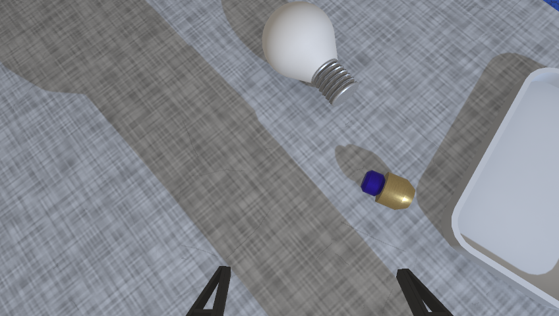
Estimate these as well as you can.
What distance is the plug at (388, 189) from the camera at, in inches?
8.7 inches
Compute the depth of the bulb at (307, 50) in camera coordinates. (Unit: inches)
8.9 inches
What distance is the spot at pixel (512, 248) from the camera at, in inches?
8.9 inches
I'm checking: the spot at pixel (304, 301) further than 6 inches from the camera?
yep
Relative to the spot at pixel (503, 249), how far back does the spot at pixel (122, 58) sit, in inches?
2.6 inches
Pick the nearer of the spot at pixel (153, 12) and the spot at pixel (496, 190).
the spot at pixel (496, 190)
